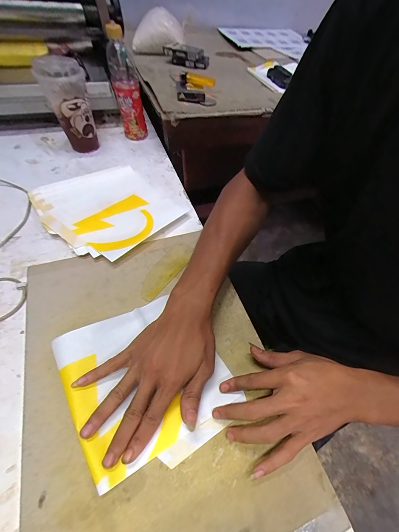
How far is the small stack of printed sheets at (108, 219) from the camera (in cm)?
46.6
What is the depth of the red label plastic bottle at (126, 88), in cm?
55.9
